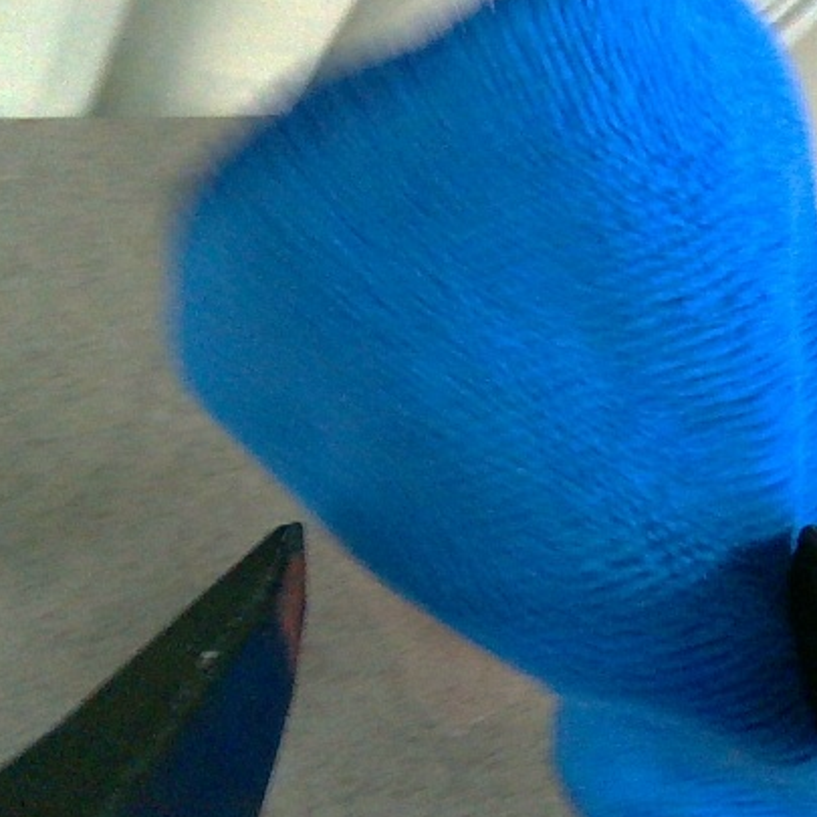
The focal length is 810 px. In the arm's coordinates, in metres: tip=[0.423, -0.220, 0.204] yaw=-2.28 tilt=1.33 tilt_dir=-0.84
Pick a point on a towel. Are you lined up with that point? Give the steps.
Towel: at (590, 358)
Going straight down, the gripper lands at: (537, 558)
Error right in the image ≈ -0.007 m, after correcting for the viewing angle (in raw pixels, the point is right of the landing spot)
Error up in the image ≈ 0.011 m
Image right, in the arm's axes = (cos(yaw), sin(yaw)) = (cos(-2.28), sin(-2.28)) = (-0.651, -0.759)
Image up, in the arm's axes = (-sin(yaw), cos(yaw)) = (0.759, -0.651)
Move = error right × image right + error up × image up = -0.007 × (-0.651, -0.759) + 0.011 × (0.759, -0.651) = (0.013, -0.002) m
New position = tip + move = (0.423, -0.220) + (0.013, -0.002) = (0.436, -0.222) m
Distance to move = √(0.013² + (-0.002)²) = 0.013 m
Lined up (within 0.02 m)? 0.013 < 0.02, so yes
